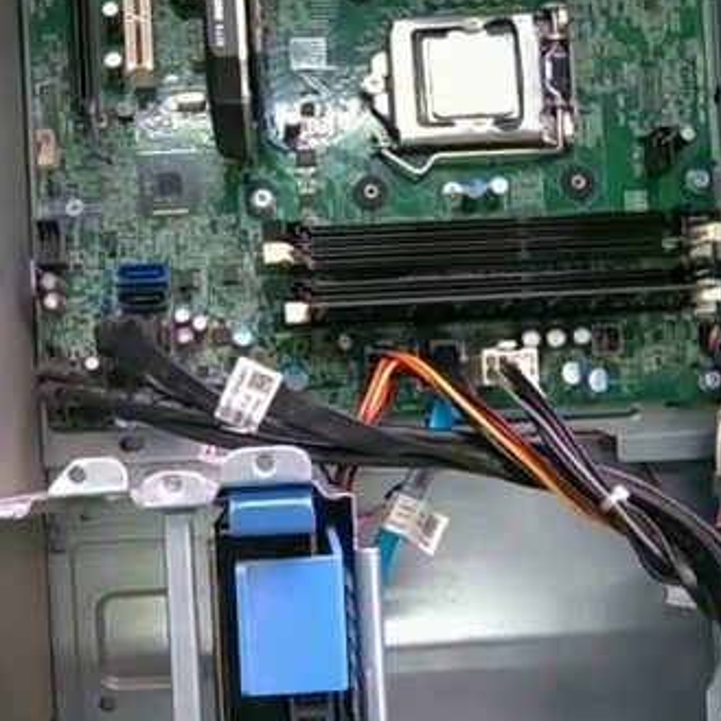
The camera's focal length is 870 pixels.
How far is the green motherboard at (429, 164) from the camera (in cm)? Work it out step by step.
Real size ≈ 24.3 cm
Opposite edges: (36, 164), (711, 164)
Size in the image = 711 − 36 = 675 px
Depth = focal length × real size ÷ size in the image = 870 × 24.3 ÷ 675 = 31.3 cm
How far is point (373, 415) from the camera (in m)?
0.27
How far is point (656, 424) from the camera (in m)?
0.32
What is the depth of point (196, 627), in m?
0.17
